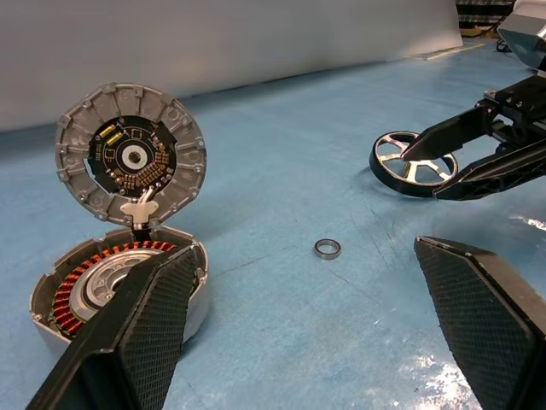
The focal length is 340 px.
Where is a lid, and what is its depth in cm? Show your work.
Location: (131, 153)
Opposite edges: (87, 97), (174, 212)
Size in pixels = sqrt((174 - 87)^2 + (212 - 97)^2) = 144 px
Actual size ≈ 8.0 cm
Depth = focal length * actual size / size in pixels = 340 * 8.0 / 144 = 18.9 cm
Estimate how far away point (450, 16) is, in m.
0.82
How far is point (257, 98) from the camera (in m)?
0.51
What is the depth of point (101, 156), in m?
0.20
